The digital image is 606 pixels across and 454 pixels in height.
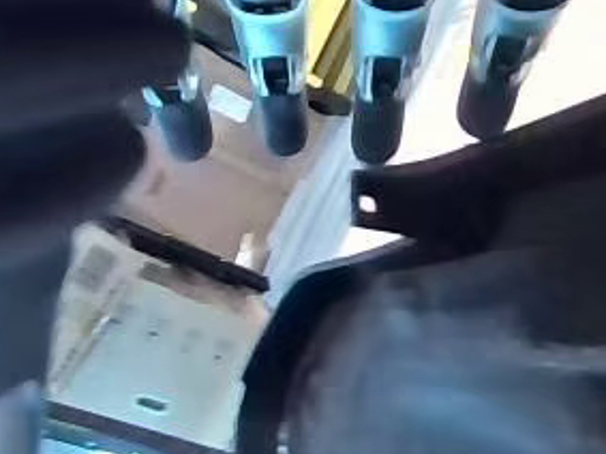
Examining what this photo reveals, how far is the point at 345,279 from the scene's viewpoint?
0.870 feet

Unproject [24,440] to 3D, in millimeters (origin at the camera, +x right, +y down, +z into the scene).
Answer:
(-30, 23, 72)

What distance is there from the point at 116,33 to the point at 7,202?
18mm

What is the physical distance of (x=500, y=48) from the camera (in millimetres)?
127

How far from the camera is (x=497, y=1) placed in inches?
4.60

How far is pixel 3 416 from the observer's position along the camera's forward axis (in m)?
0.067

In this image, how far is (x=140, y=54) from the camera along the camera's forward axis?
63mm

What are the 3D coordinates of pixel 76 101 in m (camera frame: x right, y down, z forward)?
(-0.020, -0.011, 0.059)

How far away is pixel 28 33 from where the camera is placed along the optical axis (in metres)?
0.054

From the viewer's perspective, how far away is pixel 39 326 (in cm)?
6.8

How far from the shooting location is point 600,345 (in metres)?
0.176

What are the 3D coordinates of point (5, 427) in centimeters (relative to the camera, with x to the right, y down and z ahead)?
(-3.0, 2.1, 6.8)

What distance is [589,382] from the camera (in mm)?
174
